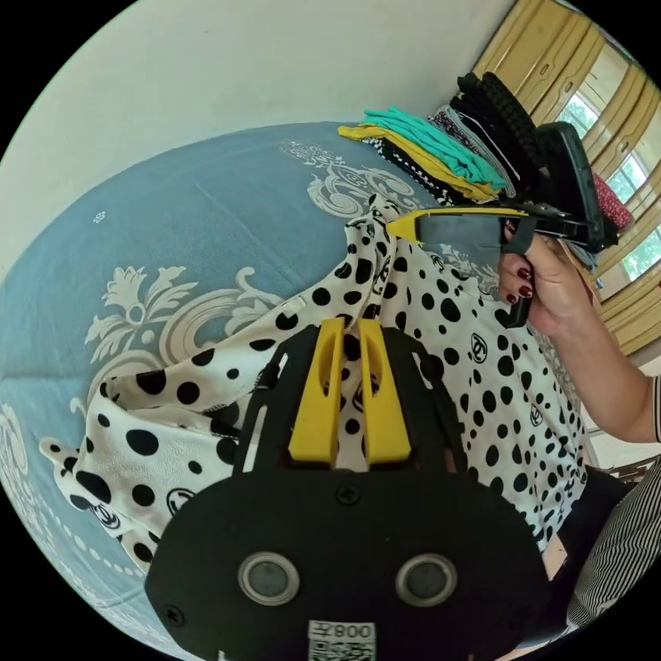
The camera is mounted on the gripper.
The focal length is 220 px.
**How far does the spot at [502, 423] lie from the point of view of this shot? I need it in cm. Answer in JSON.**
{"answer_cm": 24.8}

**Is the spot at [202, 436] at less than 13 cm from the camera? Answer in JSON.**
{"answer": false}

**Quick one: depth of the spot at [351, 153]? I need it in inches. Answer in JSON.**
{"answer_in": 18.6}

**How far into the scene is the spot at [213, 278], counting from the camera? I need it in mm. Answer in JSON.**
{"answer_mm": 243}

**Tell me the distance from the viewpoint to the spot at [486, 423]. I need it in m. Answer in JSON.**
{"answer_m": 0.244}

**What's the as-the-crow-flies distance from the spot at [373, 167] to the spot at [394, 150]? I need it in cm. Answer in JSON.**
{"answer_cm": 12.0}

